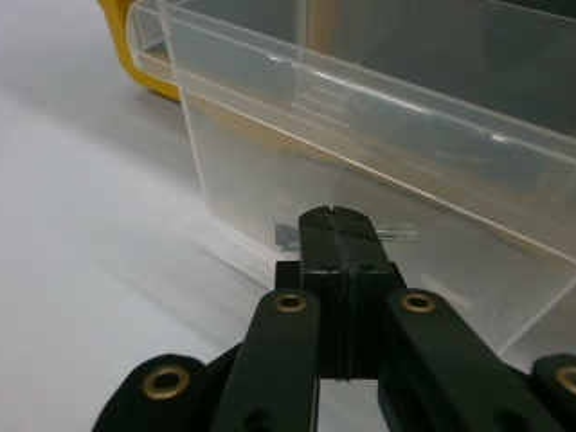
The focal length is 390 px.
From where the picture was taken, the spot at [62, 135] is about 23 cm away.
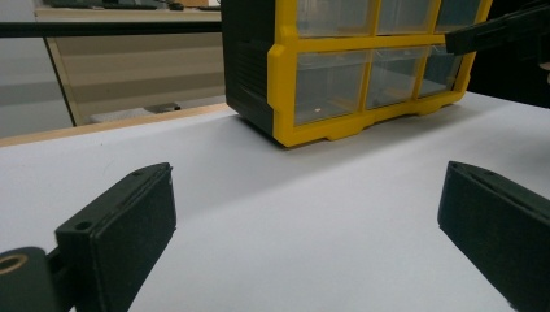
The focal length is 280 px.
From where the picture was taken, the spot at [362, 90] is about 37 cm away.
